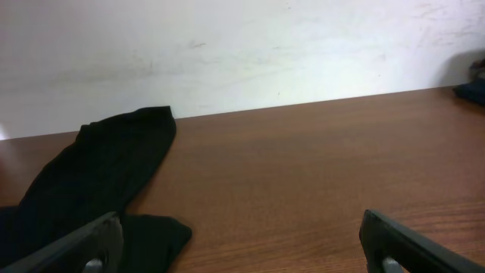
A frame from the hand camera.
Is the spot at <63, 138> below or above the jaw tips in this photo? above
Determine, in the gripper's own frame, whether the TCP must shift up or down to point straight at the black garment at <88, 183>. down
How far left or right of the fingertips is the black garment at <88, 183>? left: 9.8 in
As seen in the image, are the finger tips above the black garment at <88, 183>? no
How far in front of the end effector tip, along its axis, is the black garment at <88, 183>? approximately 9.7 in
